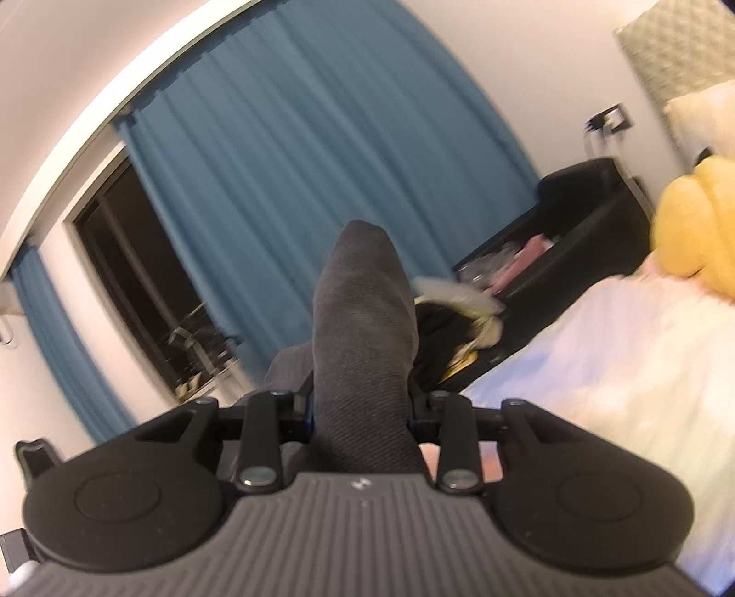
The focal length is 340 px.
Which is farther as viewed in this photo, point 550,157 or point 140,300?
point 140,300

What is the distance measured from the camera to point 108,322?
1.598 metres

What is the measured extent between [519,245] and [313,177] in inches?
38.04

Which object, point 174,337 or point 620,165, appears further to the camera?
point 174,337

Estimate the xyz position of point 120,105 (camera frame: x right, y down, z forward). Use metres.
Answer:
(-1.316, -1.052, 1.284)

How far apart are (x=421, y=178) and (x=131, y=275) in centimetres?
168.4

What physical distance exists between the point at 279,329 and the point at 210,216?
0.628 m

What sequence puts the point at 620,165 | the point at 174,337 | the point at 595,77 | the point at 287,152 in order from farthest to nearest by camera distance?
the point at 287,152, the point at 174,337, the point at 620,165, the point at 595,77

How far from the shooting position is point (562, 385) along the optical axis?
18.25 inches

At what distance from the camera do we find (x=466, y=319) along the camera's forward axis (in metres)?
1.148

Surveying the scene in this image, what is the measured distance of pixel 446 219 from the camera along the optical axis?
150.2 centimetres

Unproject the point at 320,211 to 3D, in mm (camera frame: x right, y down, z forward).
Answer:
(-186, -389, 1485)

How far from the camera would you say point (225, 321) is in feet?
4.766

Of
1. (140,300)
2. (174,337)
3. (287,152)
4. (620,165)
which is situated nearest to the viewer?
(620,165)

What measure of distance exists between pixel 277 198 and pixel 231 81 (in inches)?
26.48

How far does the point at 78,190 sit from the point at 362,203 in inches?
70.15

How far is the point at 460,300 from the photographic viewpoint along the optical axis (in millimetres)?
1173

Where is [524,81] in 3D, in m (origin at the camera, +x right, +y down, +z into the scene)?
(0.658, -0.880, 1.065)

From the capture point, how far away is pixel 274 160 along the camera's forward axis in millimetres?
1429

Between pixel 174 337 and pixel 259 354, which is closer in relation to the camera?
pixel 174 337

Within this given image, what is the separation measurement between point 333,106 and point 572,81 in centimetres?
101.3

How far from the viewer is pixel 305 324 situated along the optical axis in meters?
1.566

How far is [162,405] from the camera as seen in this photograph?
166.9cm
